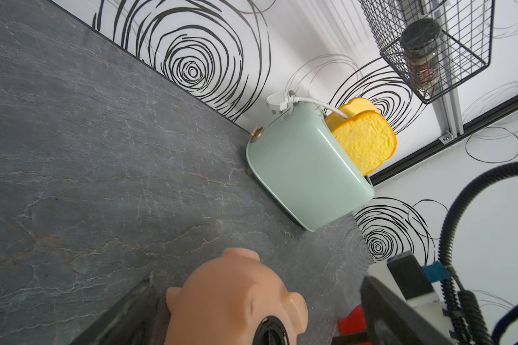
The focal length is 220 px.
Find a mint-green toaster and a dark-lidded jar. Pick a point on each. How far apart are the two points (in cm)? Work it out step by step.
Mint-green toaster: at (298, 160), depth ~ 38.3 cm
Dark-lidded jar: at (420, 40), depth ~ 27.8 cm
Difference across the image ~ 19.7 cm
Depth difference = 38.3 - 27.8 = 10.5 cm
Distance = sqrt(difference across the image**2 + depth difference**2) = sqrt(19.7**2 + 10.5**2) = 22.3 cm
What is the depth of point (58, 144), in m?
0.21
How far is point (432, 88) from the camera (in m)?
0.34
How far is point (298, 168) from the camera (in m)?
0.39
